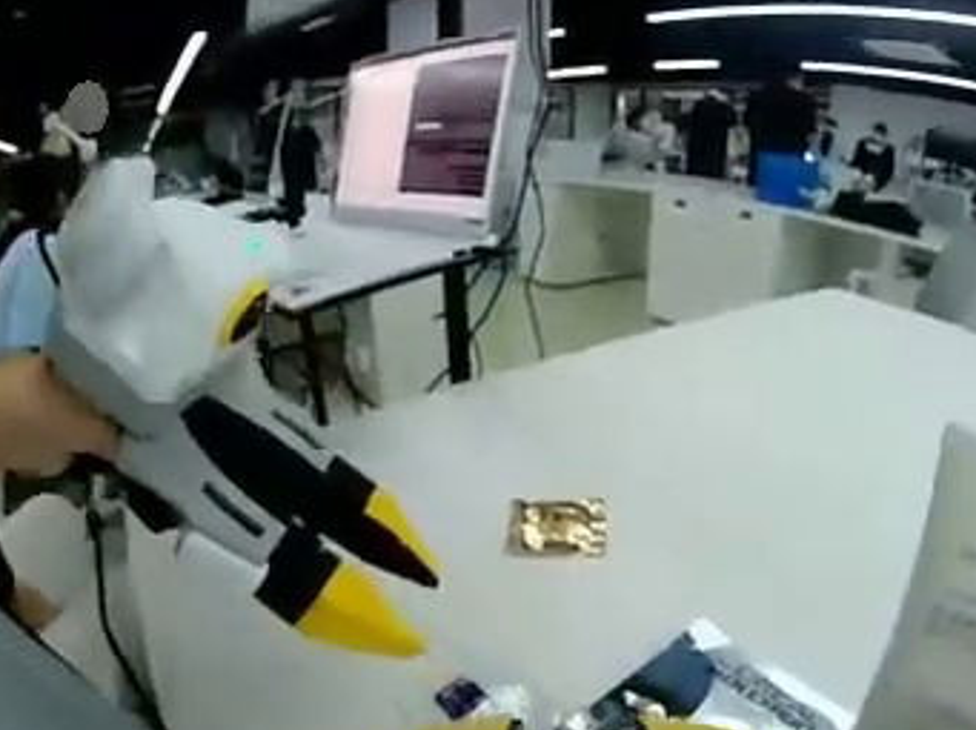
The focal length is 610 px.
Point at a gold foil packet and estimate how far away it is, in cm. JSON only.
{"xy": [573, 522], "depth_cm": 41.4}
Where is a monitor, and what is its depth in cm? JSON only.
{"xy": [433, 141], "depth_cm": 64.6}
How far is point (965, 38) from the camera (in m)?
3.376
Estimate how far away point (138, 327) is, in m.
0.149
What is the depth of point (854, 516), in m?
0.424
